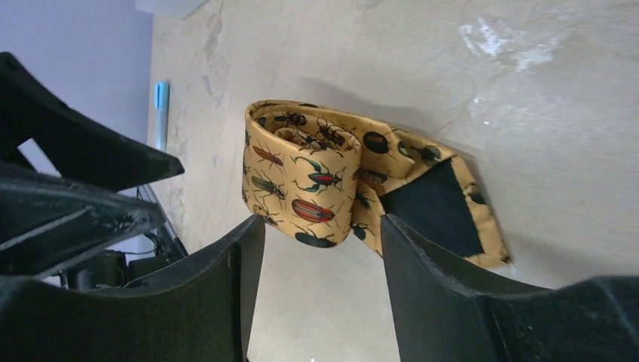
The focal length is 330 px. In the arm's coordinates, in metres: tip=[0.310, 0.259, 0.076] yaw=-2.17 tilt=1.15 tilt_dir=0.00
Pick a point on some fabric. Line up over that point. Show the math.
Fabric: at (338, 169)
Spot straight below the gripper: (403, 210)
Offset right in the picture ≈ -0.015 m
Offset up in the picture ≈ 0.024 m
Picture right, in the arm's axes = (cos(yaw), sin(yaw)) = (cos(-2.17), sin(-2.17)) = (-0.564, -0.826)
Picture up, in the arm's axes = (-sin(yaw), cos(yaw)) = (0.826, -0.564)
Move = offset right × picture right + offset up × picture up = -0.015 × (-0.564, -0.826) + 0.024 × (0.826, -0.564) = (0.028, -0.001) m
Goal = tip + move = (0.310, 0.259) + (0.028, -0.001) = (0.338, 0.258) m
Distance to move = √(0.028² + (-0.001)²) = 0.028 m
Already lined up (within 0.02 m)? 0.028 ≥ 0.02, so no
